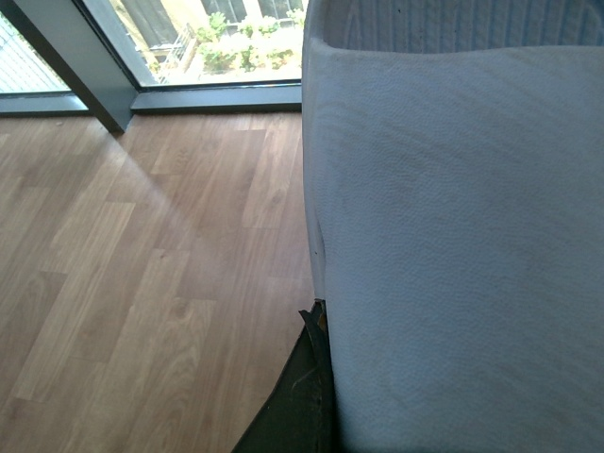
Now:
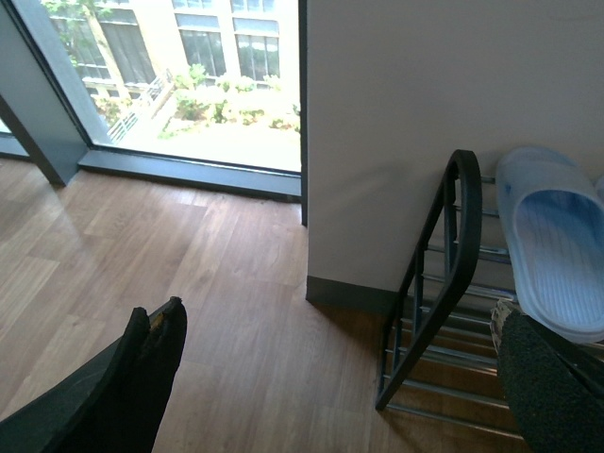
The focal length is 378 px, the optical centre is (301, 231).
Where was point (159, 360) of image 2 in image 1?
on the gripper
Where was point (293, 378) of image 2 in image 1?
hidden
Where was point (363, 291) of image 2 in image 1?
hidden
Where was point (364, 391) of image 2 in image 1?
hidden
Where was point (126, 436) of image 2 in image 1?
on the gripper
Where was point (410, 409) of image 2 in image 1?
hidden
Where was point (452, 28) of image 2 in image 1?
out of view
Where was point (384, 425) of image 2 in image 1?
hidden
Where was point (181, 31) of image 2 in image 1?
out of view
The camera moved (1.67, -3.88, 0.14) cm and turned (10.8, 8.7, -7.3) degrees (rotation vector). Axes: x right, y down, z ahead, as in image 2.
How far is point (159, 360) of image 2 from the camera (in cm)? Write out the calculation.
In image 1: it moves with the camera, so can't triangulate
Depth by eye ≈ 8.3 cm
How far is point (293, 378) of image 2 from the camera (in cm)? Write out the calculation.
In image 1: hidden, so can't triangulate
Depth by eye ≈ 79.2 cm
